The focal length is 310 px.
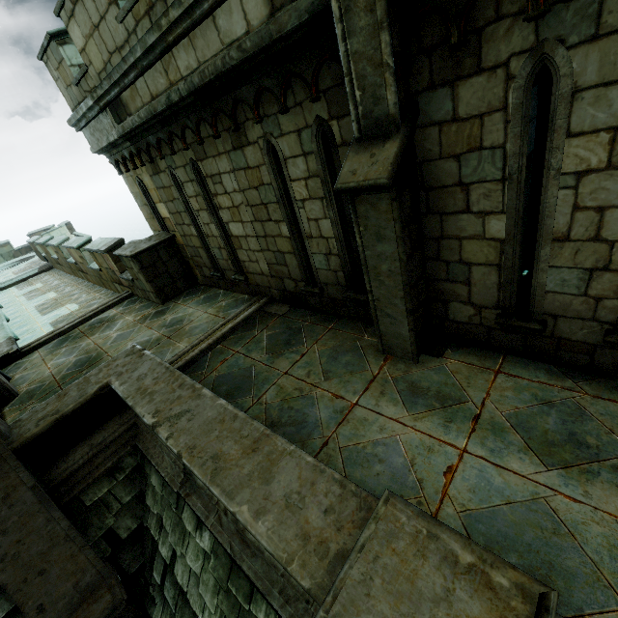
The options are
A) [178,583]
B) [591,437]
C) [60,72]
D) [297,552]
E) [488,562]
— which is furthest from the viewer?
[60,72]

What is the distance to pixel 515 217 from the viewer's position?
9.95ft

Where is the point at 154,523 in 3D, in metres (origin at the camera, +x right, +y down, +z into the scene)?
(-2.16, 3.00, 4.32)

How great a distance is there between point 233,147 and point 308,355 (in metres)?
3.58

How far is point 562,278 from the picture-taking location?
307cm

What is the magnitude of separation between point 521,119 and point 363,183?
1384 mm

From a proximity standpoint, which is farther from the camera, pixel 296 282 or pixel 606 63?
pixel 296 282

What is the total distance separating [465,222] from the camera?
11.0 ft

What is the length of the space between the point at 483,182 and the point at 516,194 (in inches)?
12.4

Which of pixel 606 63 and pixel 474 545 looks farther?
pixel 606 63

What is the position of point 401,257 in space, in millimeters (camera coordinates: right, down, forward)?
(1015, -569, 3400)

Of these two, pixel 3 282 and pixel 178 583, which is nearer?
pixel 178 583

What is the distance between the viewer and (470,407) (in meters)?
3.45

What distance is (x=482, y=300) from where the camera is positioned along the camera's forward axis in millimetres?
3736

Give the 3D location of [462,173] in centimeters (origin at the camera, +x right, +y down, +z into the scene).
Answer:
(154, -137, 312)

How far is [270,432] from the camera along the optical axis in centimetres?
308

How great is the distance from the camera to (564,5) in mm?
2148

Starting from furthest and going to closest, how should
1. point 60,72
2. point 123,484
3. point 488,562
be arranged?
1. point 60,72
2. point 123,484
3. point 488,562

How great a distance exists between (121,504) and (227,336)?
304 cm

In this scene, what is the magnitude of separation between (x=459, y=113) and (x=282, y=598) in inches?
182

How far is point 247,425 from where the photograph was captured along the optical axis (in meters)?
3.23

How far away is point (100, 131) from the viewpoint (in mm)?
7145

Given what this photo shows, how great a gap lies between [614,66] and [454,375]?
3.07 meters
